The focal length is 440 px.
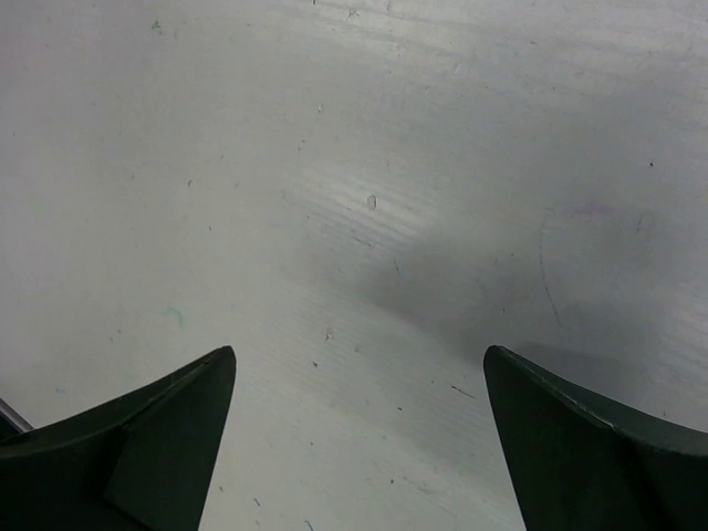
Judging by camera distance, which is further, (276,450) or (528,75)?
(276,450)

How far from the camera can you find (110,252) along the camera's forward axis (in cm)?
26.2

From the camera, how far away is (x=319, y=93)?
0.535ft

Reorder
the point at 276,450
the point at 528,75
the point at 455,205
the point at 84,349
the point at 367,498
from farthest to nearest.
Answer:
the point at 84,349 → the point at 276,450 → the point at 367,498 → the point at 455,205 → the point at 528,75

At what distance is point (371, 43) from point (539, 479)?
0.141m

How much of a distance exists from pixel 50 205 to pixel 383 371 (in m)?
0.247

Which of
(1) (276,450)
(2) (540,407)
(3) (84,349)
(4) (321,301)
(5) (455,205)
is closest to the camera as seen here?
(2) (540,407)

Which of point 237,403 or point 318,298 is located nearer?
point 318,298

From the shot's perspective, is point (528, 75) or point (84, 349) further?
point (84, 349)

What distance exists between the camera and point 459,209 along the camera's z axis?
15.0cm

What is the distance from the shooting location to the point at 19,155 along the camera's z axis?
11.06 inches

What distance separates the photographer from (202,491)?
11.9cm

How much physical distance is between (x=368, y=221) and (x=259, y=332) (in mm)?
88

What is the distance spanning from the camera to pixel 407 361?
7.08 inches

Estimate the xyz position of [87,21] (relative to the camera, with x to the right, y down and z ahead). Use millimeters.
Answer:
(-136, -124, 213)

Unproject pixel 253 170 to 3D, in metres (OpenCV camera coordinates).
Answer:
(-0.048, -0.044, 0.189)

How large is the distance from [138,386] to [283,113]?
0.222 metres

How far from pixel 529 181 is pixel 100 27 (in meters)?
0.215

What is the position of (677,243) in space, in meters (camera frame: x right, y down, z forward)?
(0.090, -0.008, 0.122)

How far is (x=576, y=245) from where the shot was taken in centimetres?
13.5

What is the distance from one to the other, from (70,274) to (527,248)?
0.295 m

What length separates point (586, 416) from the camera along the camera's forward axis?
0.087m

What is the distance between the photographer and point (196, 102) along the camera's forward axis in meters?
0.194
